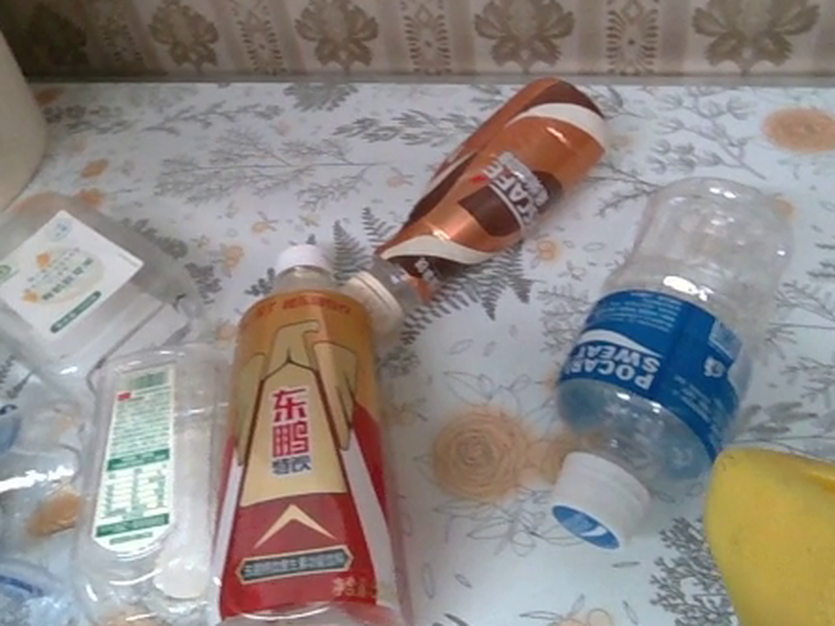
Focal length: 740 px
Q: Would pushing the yellow-and-red labelled bottle at pixel 309,566 to the left, as seen from the camera, move it toward the blue-labelled bottle at pixel 655,375?
A: No
Q: To find the blue-labelled bottle at pixel 655,375 in the image after spotting the yellow-and-red labelled bottle at pixel 309,566, should I look left or right?
A: Right
